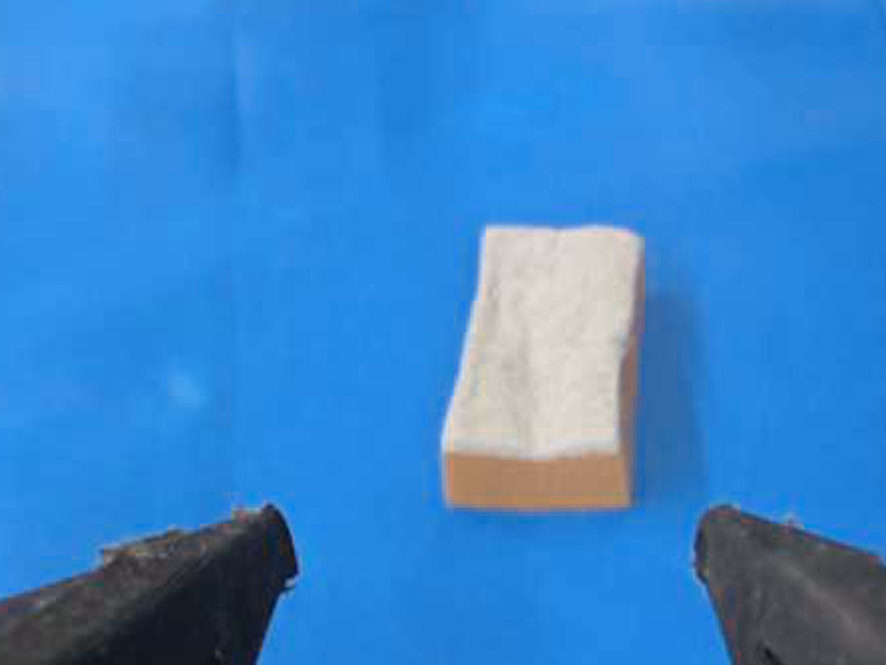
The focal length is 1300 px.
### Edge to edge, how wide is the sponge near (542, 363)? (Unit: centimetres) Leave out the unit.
5.8

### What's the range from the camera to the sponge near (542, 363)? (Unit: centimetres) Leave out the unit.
41.3

